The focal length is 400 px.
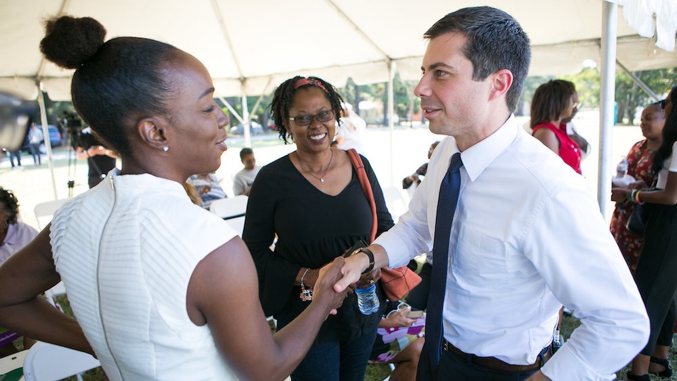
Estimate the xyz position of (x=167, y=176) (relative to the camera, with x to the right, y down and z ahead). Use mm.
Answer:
(-447, -35, 1036)

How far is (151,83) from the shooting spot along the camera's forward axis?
937 mm

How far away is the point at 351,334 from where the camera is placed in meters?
1.99

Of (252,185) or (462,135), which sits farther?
(252,185)

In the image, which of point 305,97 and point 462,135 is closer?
point 462,135

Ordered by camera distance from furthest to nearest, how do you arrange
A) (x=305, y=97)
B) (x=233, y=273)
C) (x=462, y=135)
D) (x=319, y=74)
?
(x=319, y=74)
(x=305, y=97)
(x=462, y=135)
(x=233, y=273)

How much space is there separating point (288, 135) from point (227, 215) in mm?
2855

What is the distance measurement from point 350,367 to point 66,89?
765 centimetres

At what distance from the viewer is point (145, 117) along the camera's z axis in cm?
96

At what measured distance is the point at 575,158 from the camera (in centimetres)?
345

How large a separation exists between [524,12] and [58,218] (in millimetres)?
5136

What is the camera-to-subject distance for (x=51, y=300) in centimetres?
369

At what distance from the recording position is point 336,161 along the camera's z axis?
2.21 meters

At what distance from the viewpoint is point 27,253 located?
1.15 m

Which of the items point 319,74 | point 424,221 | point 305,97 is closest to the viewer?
point 424,221

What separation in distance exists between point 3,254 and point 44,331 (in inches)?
115

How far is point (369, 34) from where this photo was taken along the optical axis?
20.6 ft

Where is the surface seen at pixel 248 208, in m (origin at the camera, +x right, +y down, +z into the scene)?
(-0.48, 0.10, 2.10)

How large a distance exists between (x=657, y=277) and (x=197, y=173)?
3.44 metres

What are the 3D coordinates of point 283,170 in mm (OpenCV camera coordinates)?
(-286, -102, 2051)

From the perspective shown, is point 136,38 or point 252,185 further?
point 252,185

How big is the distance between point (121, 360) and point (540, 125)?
3.63 m

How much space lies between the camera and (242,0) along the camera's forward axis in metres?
5.65
